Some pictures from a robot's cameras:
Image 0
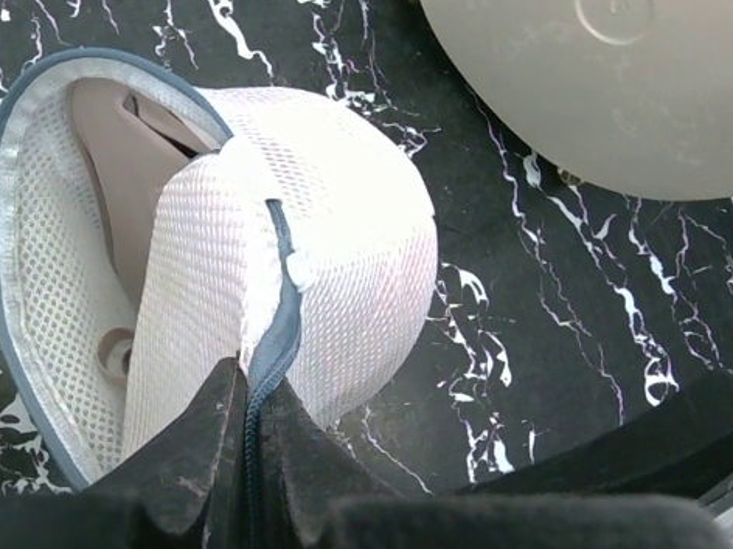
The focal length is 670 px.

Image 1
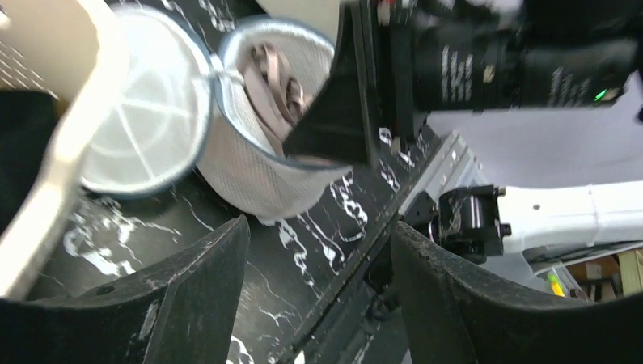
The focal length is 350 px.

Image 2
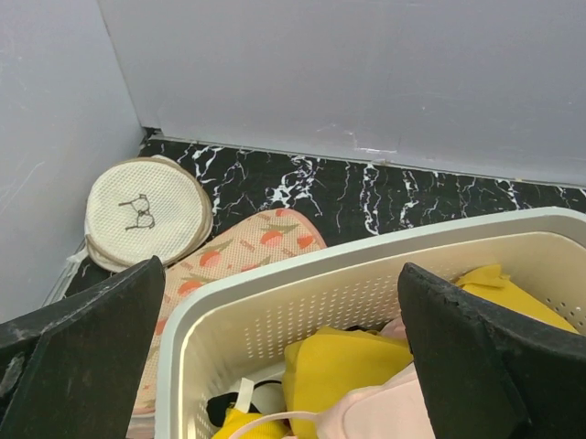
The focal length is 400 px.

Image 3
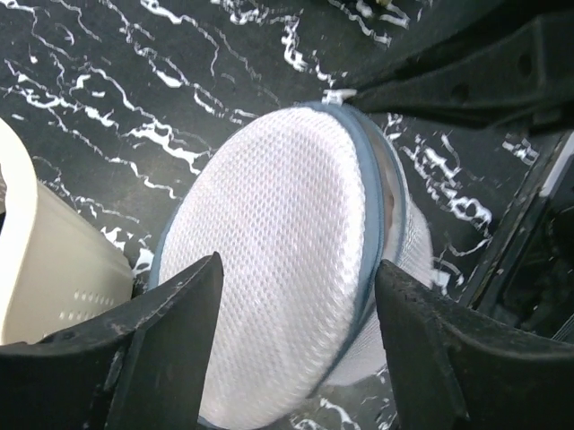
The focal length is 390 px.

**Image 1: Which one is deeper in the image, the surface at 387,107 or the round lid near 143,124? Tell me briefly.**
The round lid near 143,124 lies farther out.

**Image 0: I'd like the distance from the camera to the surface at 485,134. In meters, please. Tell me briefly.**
It's 0.450 metres away.

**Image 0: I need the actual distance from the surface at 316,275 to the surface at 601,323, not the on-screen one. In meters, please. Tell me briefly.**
It's about 0.369 metres.

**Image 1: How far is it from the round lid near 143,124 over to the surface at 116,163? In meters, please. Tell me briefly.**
It's about 0.041 metres.

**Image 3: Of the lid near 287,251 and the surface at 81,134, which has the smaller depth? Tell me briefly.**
I'd say the lid near 287,251.

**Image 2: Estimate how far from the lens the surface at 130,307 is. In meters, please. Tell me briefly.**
About 0.119 metres from the camera.

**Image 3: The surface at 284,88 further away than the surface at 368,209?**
yes

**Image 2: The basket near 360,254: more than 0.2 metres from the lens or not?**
yes

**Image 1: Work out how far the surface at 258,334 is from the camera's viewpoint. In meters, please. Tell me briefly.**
Its depth is about 0.344 metres.

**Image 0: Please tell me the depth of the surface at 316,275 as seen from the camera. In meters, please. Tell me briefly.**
0.138 metres.

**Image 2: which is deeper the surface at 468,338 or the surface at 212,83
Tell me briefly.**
Probably the surface at 212,83.

